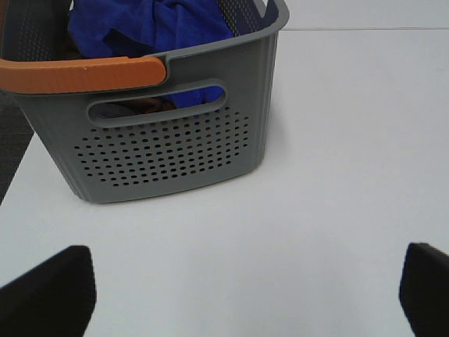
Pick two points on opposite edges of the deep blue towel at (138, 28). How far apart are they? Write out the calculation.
True size ≈ 21.2 cm
Opposite edges: (69, 28), (228, 28)
Size in pixels = 228 − 69 = 159 px
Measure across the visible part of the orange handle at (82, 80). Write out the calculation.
True size ≈ 2.4 cm
Opposite edges: (82, 60), (83, 92)
Size in pixels = √((83 − 82)² + (92 − 60)²) = 32 px
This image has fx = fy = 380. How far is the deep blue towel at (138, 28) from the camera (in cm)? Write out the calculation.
Depth = focal length × true size ÷ size in pixels = 380 × 21.2 ÷ 159 = 50.7 cm
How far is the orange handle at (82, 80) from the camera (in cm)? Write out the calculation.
Depth = focal length × true size ÷ size in pixels = 380 × 2.4 ÷ 32 = 28.5 cm
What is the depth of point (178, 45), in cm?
51.4
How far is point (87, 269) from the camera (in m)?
0.12
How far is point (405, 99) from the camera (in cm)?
56.9
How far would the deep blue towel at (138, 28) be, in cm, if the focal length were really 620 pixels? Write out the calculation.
Depth = focal length × true size ÷ size in pixels = 620 × 21.2 ÷ 159 = 82.7 cm
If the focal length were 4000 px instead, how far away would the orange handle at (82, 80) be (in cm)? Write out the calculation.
Depth = focal length × true size ÷ size in pixels = 4000 × 2.4 ÷ 32 = 300.0 cm
